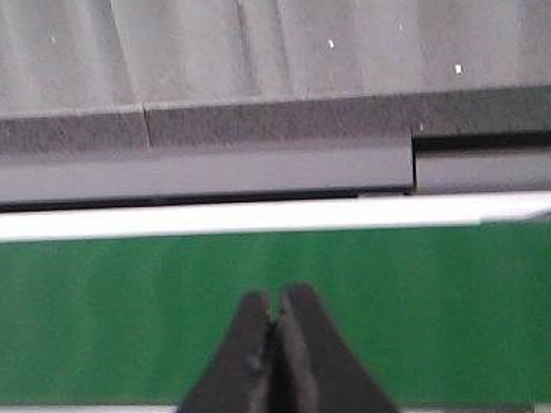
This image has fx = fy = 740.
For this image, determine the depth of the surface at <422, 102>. Roughly 0.578 metres from the viewpoint.
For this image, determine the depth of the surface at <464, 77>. Roughly 0.594 metres from the viewpoint.
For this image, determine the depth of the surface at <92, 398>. Roughly 0.337 metres from the viewpoint.
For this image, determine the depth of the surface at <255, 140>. Roughly 0.611 metres from the viewpoint.
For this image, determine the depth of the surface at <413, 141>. Roughly 0.613 metres from the viewpoint.
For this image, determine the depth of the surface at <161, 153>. Roughly 0.641 metres from the viewpoint.
